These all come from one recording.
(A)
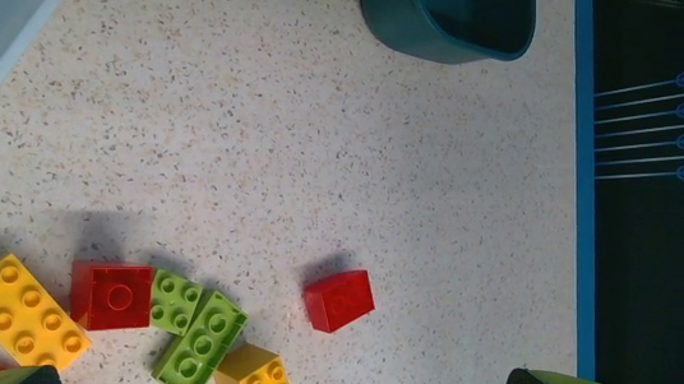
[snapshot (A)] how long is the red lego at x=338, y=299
roughly 5.1 centimetres
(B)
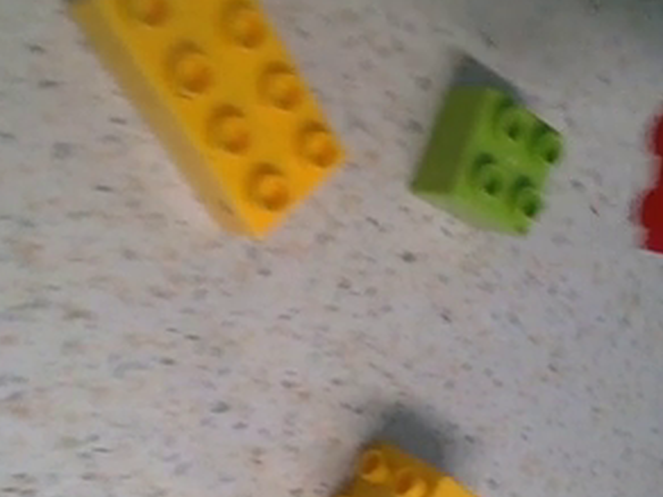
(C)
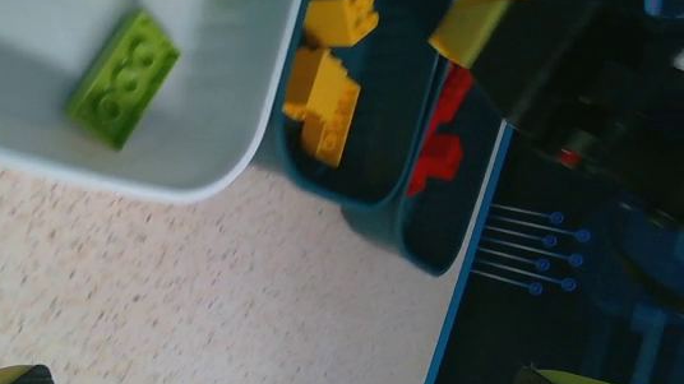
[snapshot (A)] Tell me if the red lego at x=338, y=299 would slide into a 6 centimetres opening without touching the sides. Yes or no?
yes
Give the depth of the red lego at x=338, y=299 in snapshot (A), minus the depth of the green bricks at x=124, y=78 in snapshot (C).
11.3 centimetres
